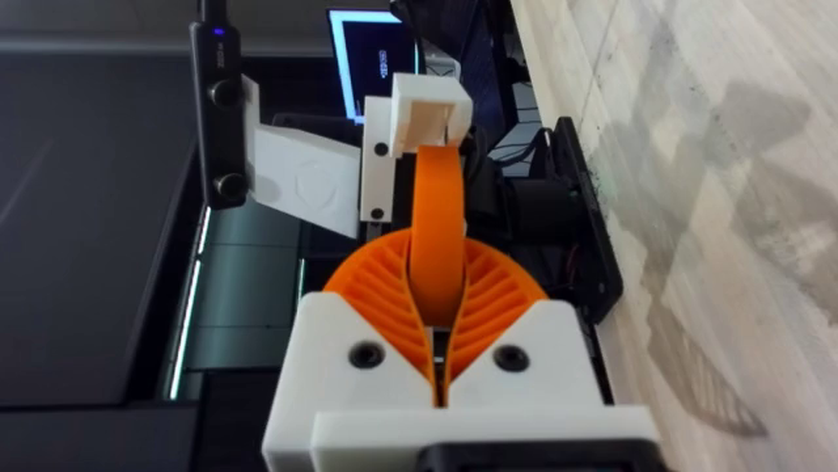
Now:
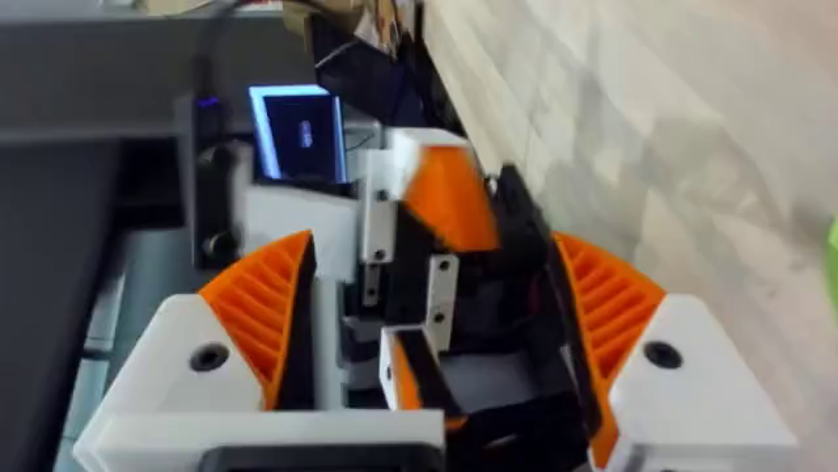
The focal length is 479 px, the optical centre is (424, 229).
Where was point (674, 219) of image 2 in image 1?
[729, 207]
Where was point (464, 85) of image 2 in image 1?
[534, 24]
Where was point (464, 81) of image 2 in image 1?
[534, 19]
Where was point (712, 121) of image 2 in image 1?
[796, 93]
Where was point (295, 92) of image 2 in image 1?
[371, 19]
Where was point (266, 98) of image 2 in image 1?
[344, 23]
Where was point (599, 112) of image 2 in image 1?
[667, 68]
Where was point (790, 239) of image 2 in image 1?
out of view
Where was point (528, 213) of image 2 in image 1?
[575, 175]
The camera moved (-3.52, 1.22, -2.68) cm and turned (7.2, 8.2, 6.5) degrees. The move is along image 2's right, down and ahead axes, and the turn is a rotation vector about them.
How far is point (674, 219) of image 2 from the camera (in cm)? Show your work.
Match in image 1: (729, 207)
Lens distortion: small
Without the rotation = (729, 207) rotated by (-7.2, -8.2, -6.5) degrees = (639, 239)
Disparity in x = 639 − 674 = -35 px
Pixels from centre = 639 − 424 = 215 px
Depth = (focal length × move right − pixels from centre × move ahead) ÷ disparity = (479 × (-3.52) − 215 × (-2.68)) ÷ (-35) = (-1686.08 − (-576.2)) ÷ (-35) = -1109.88 ÷ (-35) = 31.7 cm
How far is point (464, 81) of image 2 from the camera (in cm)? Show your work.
Match in image 1: (534, 19)
Lens distortion: small
Without the rotation = (534, 19) rotated by (-7.2, -8.2, -6.5) degrees = (441, 84)
Disparity in x = 441 − 464 = -23 px
Pixels from centre = 441 − 424 = 17 px
Depth = (focal length × move right − pixels from centre × move ahead) ÷ disparity = (479 × (-3.52) − 17 × (-2.68)) ÷ (-23) = (-1686.08 − (-45.56)) ÷ (-23) = -1640.52 ÷ (-23) = 71.3 cm
